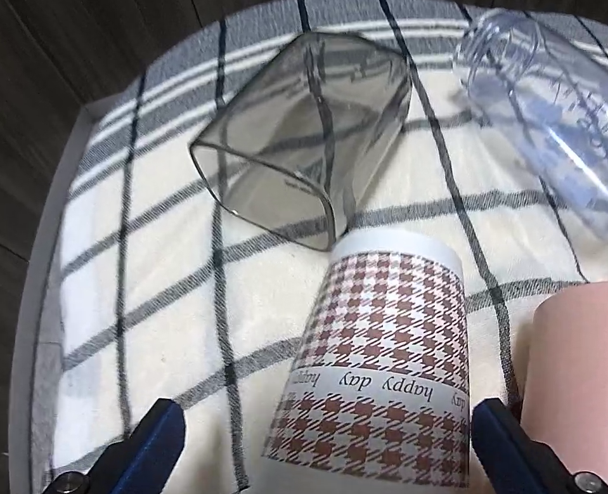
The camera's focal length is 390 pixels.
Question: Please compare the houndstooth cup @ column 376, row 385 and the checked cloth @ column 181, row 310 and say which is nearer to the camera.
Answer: houndstooth cup

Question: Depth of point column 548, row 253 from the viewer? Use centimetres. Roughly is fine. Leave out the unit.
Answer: 17

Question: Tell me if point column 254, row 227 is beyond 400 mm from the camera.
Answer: No

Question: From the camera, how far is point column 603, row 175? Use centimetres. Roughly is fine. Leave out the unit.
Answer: 13

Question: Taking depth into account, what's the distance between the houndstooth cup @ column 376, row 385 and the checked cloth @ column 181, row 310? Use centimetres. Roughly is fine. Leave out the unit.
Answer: 11

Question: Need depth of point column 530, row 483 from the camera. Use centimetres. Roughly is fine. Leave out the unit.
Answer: 6

